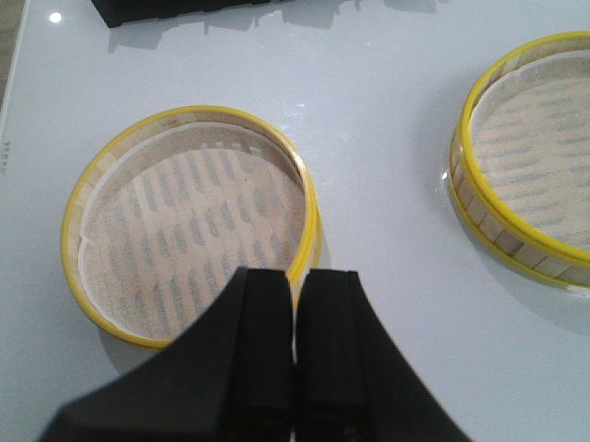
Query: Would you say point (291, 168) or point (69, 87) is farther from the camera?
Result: point (69, 87)
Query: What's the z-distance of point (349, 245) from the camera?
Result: about 424 millimeters
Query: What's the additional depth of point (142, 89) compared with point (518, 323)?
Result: about 146 millimeters
